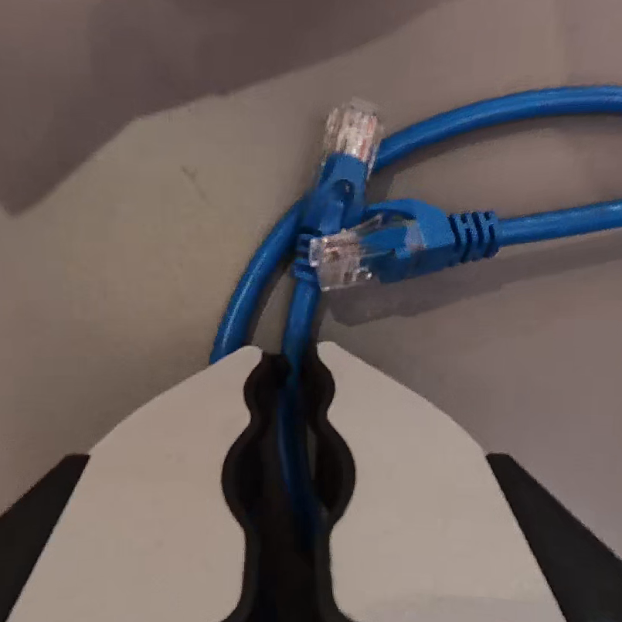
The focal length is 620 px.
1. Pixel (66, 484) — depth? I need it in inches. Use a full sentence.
Measured from the camera, pixel (66, 484) is 3 in away.
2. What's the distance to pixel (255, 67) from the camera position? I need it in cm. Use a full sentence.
The depth of pixel (255, 67) is 16 cm.
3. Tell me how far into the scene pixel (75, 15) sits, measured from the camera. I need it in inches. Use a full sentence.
The distance between the lens and pixel (75, 15) is 7 in.
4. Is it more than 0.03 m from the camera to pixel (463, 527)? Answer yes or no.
yes
